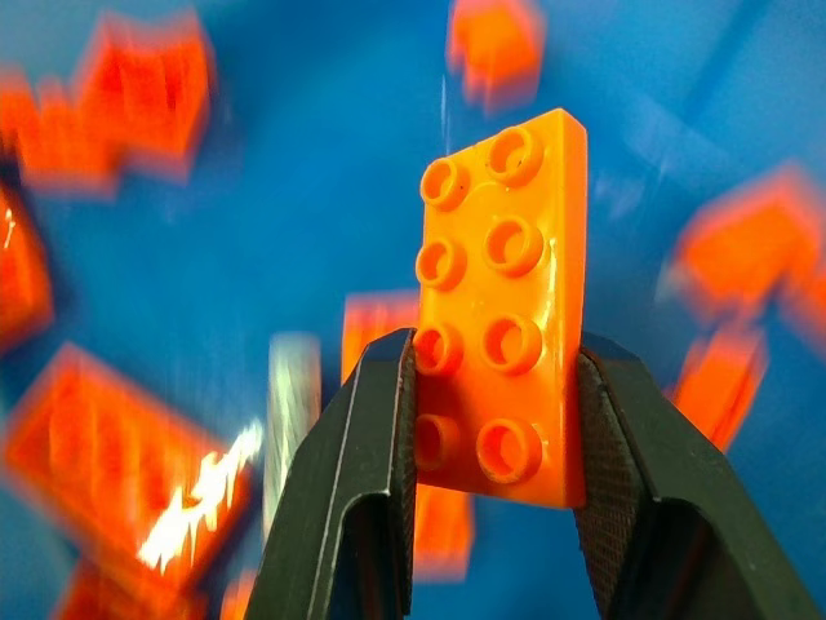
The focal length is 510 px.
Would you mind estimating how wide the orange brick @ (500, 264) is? Roughly 30 mm
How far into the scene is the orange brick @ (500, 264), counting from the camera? Roughly 88 mm
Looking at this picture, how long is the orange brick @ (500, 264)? Roughly 64 mm
